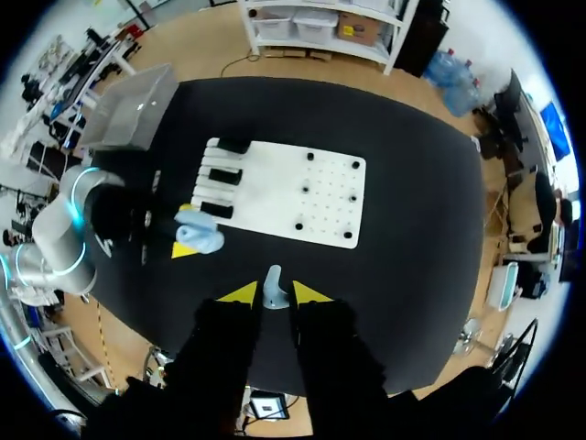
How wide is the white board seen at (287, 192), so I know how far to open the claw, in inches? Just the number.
6.2
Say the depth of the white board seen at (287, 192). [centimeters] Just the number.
31.6
